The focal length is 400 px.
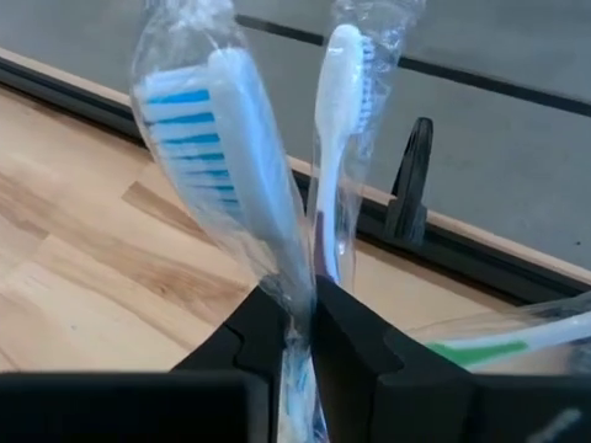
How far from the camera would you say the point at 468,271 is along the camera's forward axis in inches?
9.51

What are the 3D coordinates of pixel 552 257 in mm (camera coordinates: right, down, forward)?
(150, 21, 248)

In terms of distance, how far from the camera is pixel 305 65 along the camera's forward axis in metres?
1.75

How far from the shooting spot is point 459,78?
166.2 centimetres

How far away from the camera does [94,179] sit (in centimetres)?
29.6

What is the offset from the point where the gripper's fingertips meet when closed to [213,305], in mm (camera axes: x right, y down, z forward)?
(-51, 33, 132)

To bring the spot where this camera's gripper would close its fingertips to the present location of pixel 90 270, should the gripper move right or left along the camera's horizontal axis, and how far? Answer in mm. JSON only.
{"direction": "left", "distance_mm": 136}

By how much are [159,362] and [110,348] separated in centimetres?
3.2

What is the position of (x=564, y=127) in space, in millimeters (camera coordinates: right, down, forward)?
(951, -335, 1513)

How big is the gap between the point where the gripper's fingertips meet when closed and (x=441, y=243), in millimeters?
160

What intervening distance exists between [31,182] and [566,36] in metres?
2.17

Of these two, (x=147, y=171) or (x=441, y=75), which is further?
(x=441, y=75)

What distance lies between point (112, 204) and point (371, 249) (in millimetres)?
186

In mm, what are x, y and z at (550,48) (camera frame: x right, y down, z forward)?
(1057, -721, 1768)

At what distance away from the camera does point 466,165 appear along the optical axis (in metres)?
1.42

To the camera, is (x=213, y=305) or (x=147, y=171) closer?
(x=213, y=305)

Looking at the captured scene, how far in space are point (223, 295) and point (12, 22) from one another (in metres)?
2.47

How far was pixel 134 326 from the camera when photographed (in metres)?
0.23

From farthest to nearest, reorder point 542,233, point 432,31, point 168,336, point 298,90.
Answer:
point 432,31, point 298,90, point 542,233, point 168,336

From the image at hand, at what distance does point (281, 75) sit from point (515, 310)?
1.63 m

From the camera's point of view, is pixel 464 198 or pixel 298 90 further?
pixel 298 90

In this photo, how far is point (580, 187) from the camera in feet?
4.47

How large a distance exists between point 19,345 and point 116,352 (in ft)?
0.20

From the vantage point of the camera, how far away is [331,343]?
81 millimetres

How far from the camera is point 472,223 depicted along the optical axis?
4.206ft

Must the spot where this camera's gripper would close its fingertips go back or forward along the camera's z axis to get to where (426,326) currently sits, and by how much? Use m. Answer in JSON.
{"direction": "forward", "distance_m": 0.120}

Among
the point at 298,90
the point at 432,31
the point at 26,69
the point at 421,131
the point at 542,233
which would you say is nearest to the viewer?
the point at 421,131
